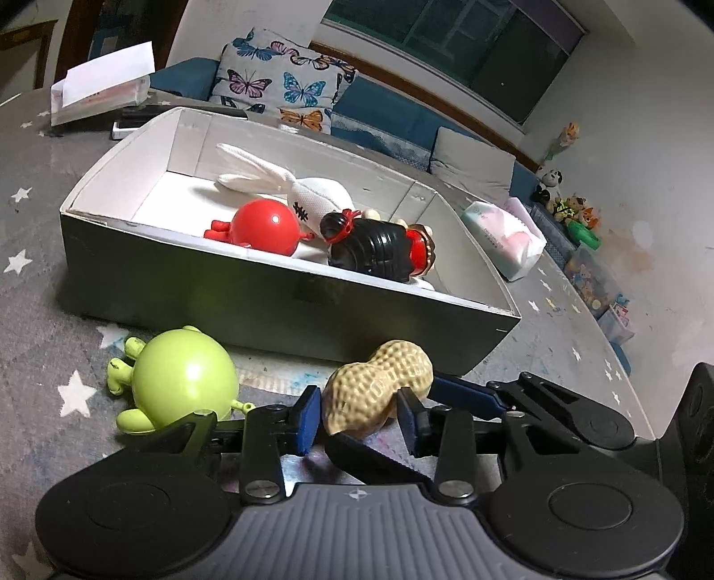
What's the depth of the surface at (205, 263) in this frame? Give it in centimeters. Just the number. 13.2
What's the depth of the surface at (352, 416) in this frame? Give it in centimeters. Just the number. 14.3
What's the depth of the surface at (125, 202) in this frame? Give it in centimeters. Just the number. 17.9
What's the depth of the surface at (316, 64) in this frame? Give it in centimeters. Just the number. 126.5
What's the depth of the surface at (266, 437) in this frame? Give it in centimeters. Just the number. 8.3
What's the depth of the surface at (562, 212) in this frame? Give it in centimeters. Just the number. 201.0
